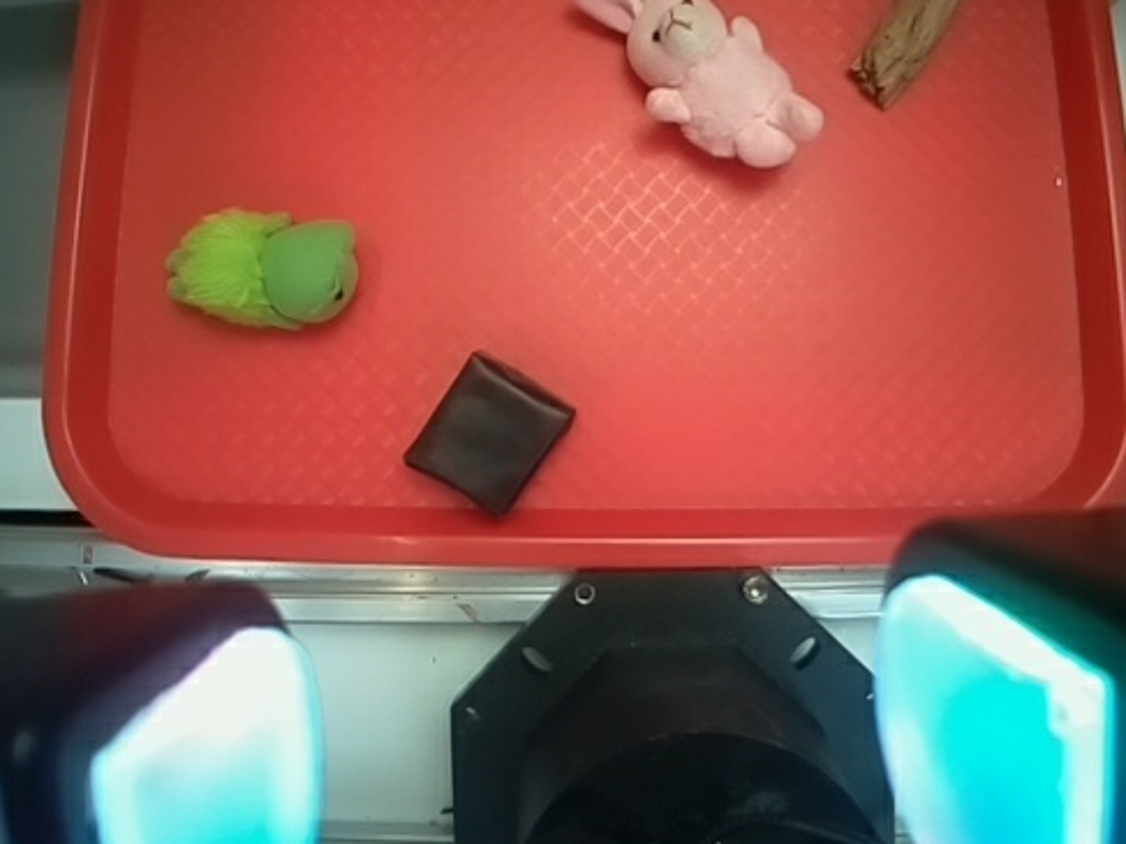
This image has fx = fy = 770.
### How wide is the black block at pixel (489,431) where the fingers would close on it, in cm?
approx. 4.1 centimeters

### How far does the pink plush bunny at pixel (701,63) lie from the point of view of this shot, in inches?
approx. 10.9 inches

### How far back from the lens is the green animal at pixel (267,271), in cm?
approx. 26.9 centimeters

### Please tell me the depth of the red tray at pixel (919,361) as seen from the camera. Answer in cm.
approx. 29.7 centimeters

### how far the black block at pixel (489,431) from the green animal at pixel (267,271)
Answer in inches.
approx. 3.8 inches

